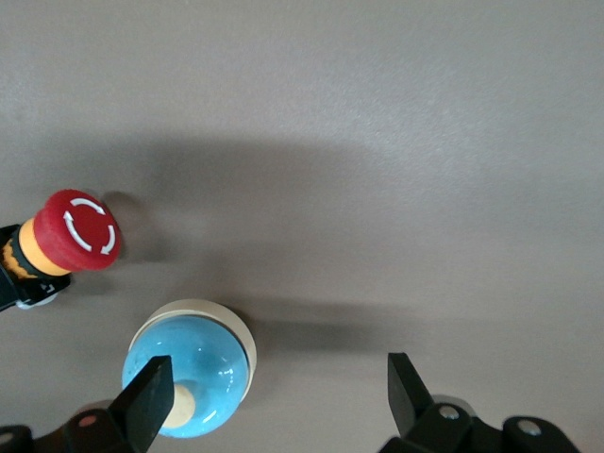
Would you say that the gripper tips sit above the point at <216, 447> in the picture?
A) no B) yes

B

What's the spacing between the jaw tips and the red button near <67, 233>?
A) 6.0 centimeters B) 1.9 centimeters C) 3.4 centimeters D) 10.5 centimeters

D

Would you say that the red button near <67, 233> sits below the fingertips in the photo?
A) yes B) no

B

